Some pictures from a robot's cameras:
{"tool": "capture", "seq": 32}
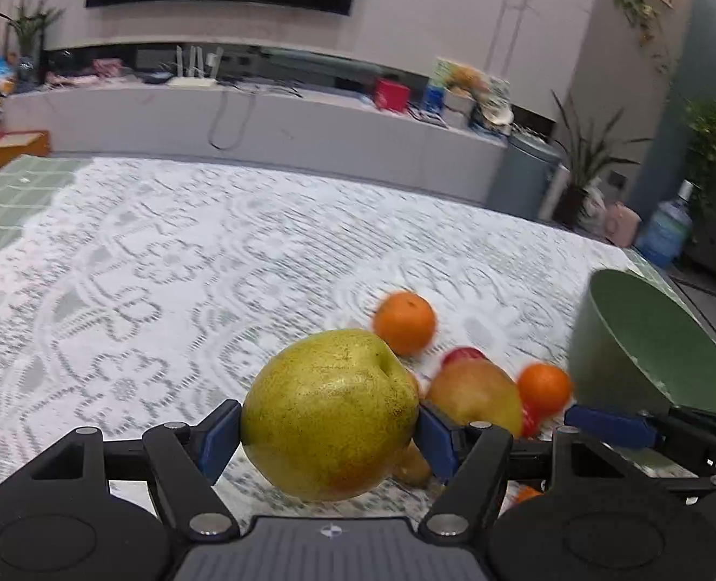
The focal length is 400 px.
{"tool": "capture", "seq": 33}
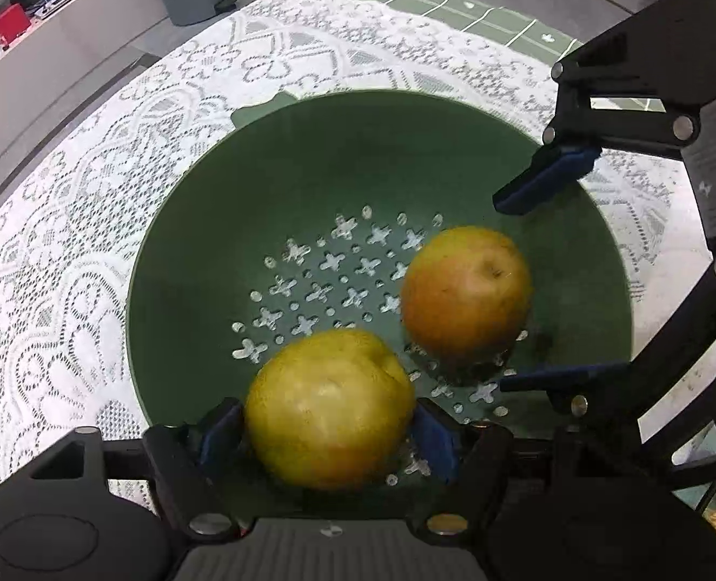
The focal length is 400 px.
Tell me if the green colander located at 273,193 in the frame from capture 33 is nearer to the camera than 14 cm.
no
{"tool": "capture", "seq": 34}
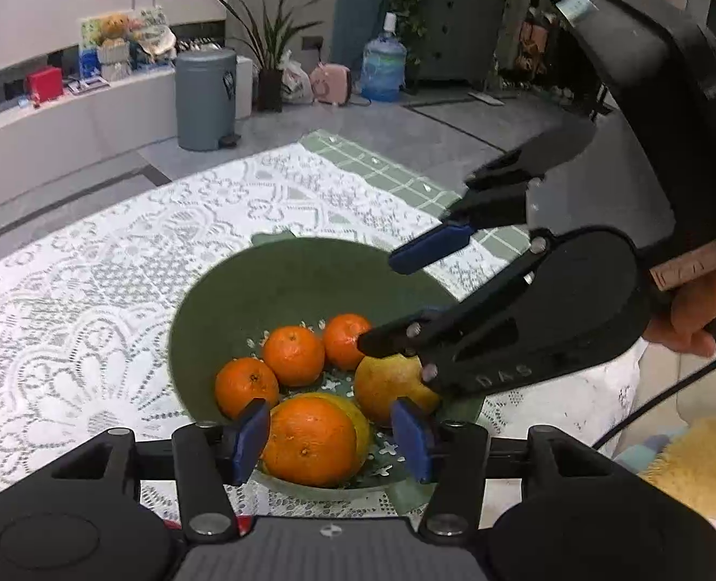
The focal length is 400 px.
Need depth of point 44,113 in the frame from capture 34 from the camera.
Looks like 103.8 cm.
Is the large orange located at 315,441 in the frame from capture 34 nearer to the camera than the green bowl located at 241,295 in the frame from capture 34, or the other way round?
The large orange is closer.
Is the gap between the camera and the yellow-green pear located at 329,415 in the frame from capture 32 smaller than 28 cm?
yes
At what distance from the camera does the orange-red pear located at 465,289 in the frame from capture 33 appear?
The depth is 15.4 cm.
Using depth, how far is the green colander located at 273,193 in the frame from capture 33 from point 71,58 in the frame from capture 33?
It comes to 149.0 cm.
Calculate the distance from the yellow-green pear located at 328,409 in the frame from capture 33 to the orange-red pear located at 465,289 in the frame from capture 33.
Best guess: 7.2 cm.
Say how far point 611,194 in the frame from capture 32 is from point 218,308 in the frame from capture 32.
Approximately 263.4 cm.
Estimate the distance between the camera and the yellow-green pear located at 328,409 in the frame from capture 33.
About 11.9 cm from the camera.
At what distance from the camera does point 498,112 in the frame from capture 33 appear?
Roughly 28.5 cm.
